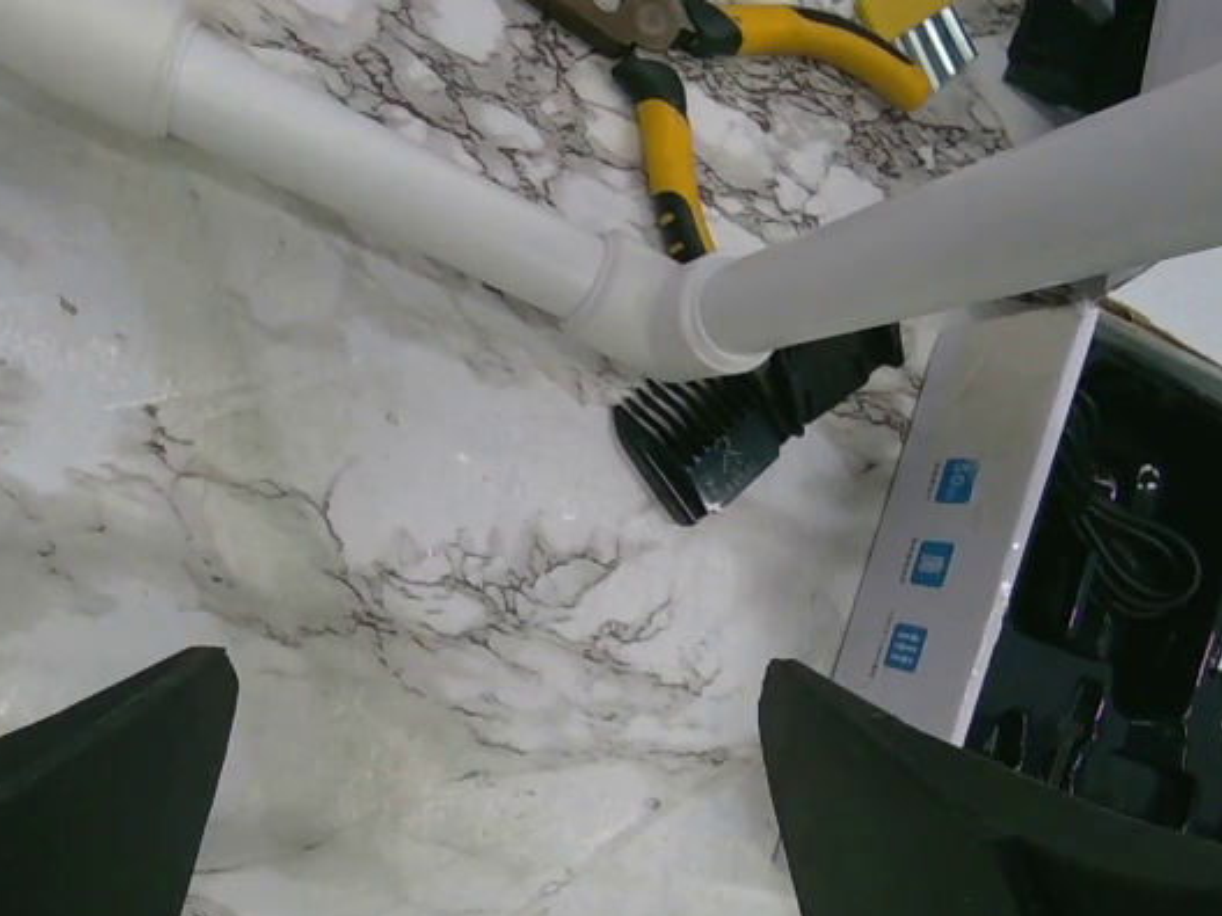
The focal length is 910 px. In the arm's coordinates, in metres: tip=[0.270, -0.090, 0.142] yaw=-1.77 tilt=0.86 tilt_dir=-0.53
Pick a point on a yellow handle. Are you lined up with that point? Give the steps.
Yellow handle: at (886, 75)
Going straight down, the gripper lands at: (351, 602)
Error right in the image ≈ 0.177 m
Error up in the image ≈ 0.171 m
Image right, in the arm's axes = (cos(yaw), sin(yaw)) = (cos(-1.77), sin(-1.77)) = (-0.198, -0.980)
Image up, in the arm's axes = (-sin(yaw), cos(yaw)) = (0.980, -0.198)
Move = error right × image right + error up × image up = 0.177 × (-0.198, -0.980) + 0.171 × (0.980, -0.198) = (0.133, -0.207) m
Goal = tip + move = (0.270, -0.090) + (0.133, -0.207) = (0.403, -0.297) m
Distance to move = √(0.133² + (-0.207)²) = 0.246 m
Lined up (within 0.02 m)? 0.246 ≥ 0.02, so no
